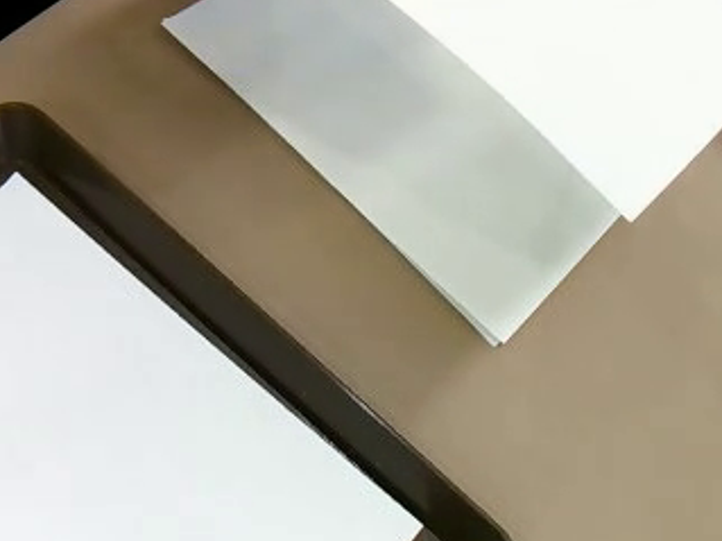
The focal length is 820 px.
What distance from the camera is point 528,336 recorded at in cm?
48.6

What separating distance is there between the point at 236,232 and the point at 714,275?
13.28 inches

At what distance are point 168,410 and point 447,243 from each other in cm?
19.7

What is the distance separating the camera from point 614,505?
1.493ft

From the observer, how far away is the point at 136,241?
42.7 cm

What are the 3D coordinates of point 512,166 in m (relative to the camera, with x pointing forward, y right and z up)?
(0.537, 0.101, 0.070)

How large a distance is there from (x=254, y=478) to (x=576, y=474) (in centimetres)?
19.0

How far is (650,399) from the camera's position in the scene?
49.4 centimetres

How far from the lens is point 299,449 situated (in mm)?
412

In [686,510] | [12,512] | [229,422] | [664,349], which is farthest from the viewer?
[664,349]

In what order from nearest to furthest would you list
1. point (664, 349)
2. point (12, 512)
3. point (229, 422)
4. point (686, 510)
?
point (12, 512) < point (229, 422) < point (686, 510) < point (664, 349)

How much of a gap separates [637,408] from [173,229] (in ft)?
0.98

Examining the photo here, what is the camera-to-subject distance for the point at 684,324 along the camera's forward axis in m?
0.53

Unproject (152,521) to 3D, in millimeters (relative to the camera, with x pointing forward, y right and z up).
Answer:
(376, -102, -121)

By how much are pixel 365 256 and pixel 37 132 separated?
20.1 centimetres

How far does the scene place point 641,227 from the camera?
0.55 metres

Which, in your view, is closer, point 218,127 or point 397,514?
point 397,514

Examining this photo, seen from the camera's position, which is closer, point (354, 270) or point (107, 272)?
point (107, 272)

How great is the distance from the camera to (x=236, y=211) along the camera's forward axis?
468 mm

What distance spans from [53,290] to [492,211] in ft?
0.89

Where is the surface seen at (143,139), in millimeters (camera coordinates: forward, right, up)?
(473, -128, 80)

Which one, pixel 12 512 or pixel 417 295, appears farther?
pixel 417 295

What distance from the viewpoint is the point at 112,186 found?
1.401 ft
